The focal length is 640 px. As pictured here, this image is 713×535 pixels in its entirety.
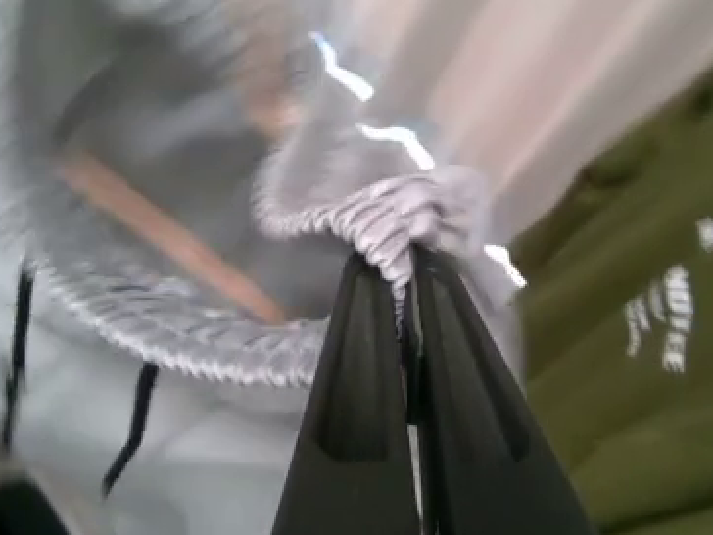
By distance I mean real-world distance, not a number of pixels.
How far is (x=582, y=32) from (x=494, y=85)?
24.0 cm

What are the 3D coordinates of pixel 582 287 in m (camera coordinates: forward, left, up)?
(0.665, -0.236, -0.020)

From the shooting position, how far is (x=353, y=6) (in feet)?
5.43

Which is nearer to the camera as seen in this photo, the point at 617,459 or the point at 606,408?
the point at 617,459

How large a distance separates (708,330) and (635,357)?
7.6 centimetres

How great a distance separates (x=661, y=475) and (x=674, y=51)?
949 millimetres

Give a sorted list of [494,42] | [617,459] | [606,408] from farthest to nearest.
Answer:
[494,42]
[606,408]
[617,459]

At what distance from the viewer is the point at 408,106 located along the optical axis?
5.423 feet

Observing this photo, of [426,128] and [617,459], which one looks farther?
[426,128]

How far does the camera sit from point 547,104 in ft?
4.47

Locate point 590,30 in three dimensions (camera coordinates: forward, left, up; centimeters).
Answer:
(122.8, -45.0, 45.6)

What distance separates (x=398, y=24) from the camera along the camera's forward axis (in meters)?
1.55

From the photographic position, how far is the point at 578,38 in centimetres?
125.2

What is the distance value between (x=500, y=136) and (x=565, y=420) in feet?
3.33

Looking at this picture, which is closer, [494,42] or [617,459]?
[617,459]

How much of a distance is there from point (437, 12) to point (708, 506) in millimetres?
1275

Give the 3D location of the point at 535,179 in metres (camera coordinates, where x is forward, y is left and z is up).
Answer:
(1.441, -0.405, 0.200)

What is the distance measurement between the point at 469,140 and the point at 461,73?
0.517 feet

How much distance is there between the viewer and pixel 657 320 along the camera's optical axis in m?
0.53

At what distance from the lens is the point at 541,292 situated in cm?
74.4

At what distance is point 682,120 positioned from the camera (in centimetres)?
60.7

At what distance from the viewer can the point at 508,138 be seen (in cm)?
146.8

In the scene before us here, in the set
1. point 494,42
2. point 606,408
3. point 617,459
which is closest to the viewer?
point 617,459
